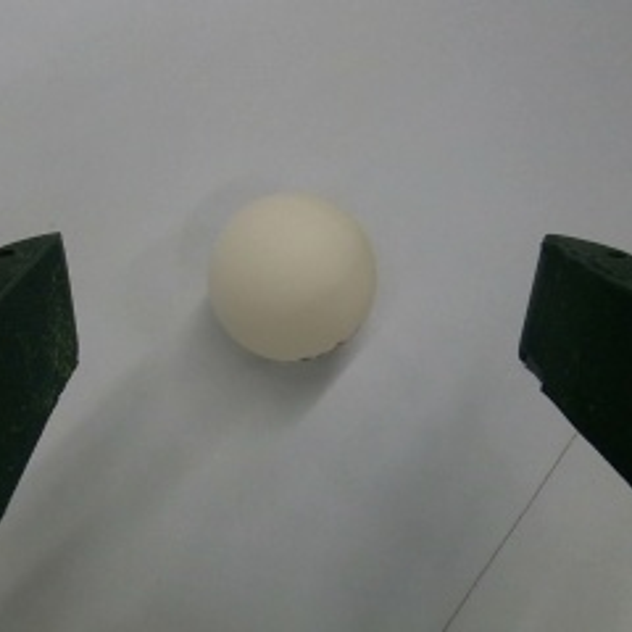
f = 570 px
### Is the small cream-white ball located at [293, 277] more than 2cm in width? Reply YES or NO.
YES

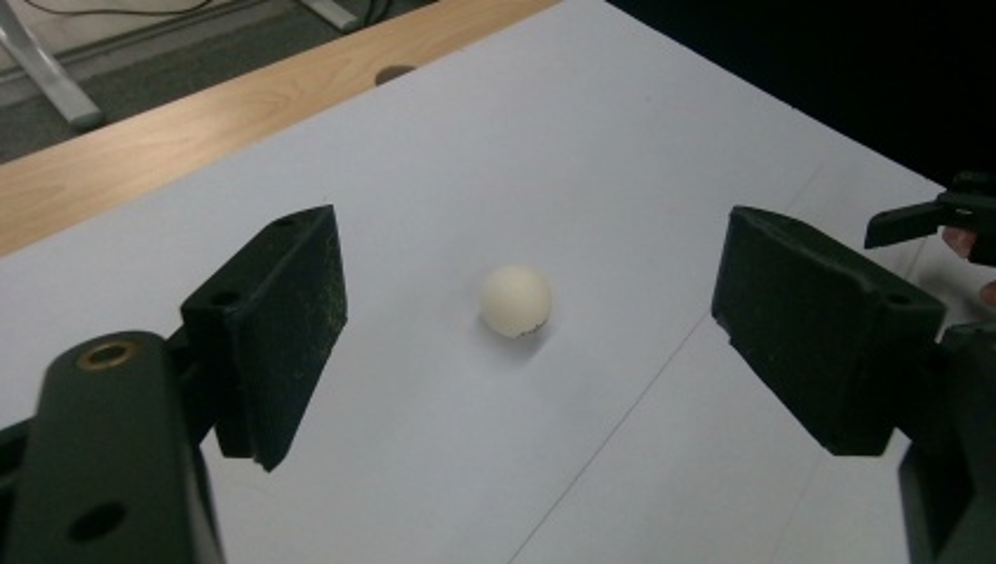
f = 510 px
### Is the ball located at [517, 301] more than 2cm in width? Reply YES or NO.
YES

